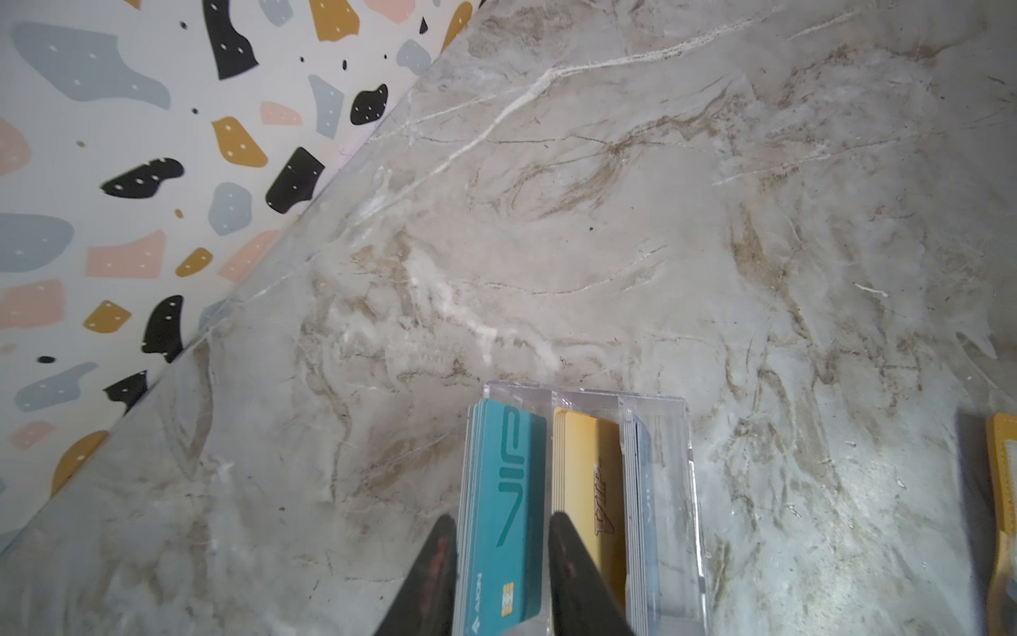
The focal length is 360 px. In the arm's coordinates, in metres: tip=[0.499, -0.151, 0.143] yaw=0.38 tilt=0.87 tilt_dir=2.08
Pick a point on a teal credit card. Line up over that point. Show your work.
Teal credit card: at (503, 562)
Spot straight below the gripper: (521, 523)
Offset right in the image ≈ -0.007 m
Offset up in the image ≈ -0.013 m
Image right, in the arm's axes = (cos(yaw), sin(yaw)) = (cos(0.38), sin(0.38)) = (0.929, 0.371)
Image up, in the arm's axes = (-sin(yaw), cos(yaw)) = (-0.371, 0.929)
Move = offset right * image right + offset up * image up = -0.007 * (0.929, 0.371) + (-0.013) * (-0.371, 0.929) = (-0.002, -0.015) m
Target = tip + move = (0.499, -0.151) + (-0.002, -0.015) = (0.497, -0.166) m
Distance to move = sqrt((-0.002)^2 + (-0.015)^2) = 0.015 m
Lined up to begin with (within 0.02 m)? 0.015 < 0.02, so yes
